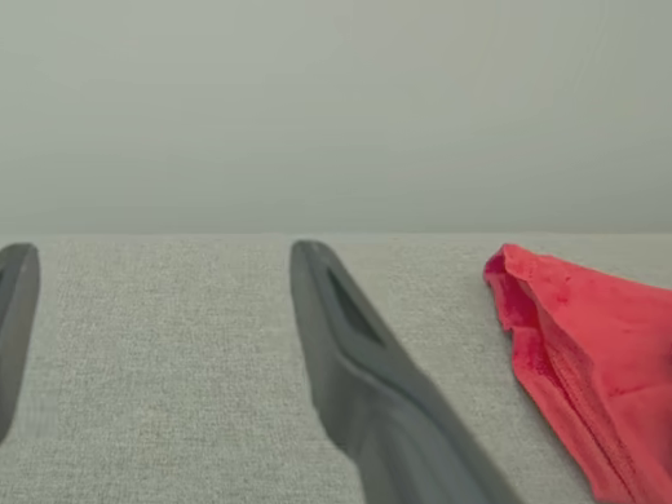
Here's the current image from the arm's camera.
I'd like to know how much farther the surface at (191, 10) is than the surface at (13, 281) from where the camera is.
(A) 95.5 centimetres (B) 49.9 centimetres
(B) 49.9 centimetres
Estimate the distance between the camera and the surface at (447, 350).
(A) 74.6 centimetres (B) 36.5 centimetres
(B) 36.5 centimetres
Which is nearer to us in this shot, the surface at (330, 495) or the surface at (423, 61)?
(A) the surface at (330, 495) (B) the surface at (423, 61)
(A) the surface at (330, 495)
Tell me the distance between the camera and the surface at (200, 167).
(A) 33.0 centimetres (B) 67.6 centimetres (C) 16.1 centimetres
(B) 67.6 centimetres
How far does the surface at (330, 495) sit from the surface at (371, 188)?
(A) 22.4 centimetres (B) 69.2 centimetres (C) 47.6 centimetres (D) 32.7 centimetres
(C) 47.6 centimetres
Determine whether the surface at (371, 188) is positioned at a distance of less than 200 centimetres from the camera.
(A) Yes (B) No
(A) Yes
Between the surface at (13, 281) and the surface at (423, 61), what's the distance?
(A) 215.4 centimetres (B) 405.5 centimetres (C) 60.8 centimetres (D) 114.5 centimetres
(C) 60.8 centimetres
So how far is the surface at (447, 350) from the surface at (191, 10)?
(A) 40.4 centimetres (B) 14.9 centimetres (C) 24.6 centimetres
(A) 40.4 centimetres
